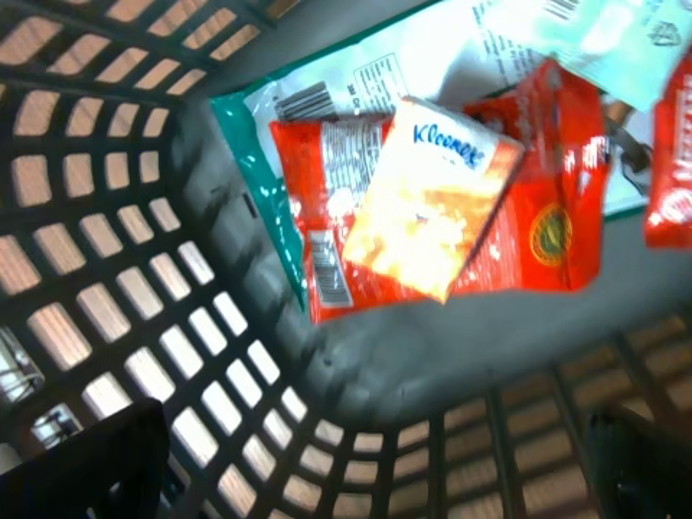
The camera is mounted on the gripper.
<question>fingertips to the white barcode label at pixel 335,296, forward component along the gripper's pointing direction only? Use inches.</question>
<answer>5.6 inches.</answer>
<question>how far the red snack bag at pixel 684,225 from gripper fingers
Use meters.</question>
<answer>0.189 meters.</answer>
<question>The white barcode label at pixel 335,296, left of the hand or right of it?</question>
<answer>Left.</answer>
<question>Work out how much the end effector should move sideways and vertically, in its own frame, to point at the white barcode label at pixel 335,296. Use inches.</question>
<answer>0.8 inches left, 2.1 inches down.</answer>
